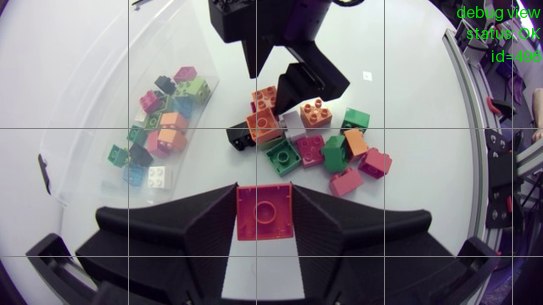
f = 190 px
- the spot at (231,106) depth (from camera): 292 millimeters
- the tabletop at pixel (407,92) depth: 241 millimeters
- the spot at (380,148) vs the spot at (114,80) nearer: the spot at (114,80)
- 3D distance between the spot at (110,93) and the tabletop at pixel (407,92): 380 millimeters
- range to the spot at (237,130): 236 millimeters
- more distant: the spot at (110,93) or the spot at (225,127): the spot at (225,127)
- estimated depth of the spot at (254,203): 104 millimeters
